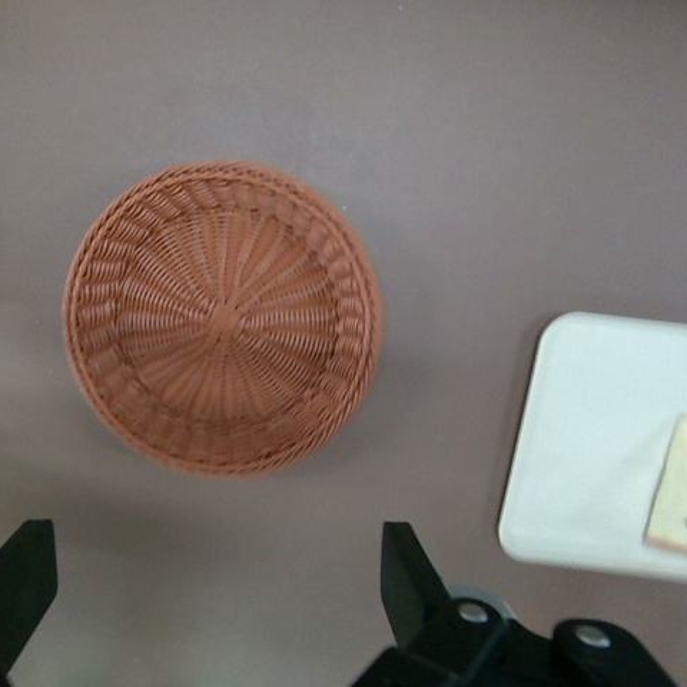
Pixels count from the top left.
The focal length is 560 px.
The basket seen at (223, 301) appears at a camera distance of 54.5 cm.
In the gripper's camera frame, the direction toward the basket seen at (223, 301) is up.
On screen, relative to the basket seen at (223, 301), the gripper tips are lower.
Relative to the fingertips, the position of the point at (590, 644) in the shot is lower.
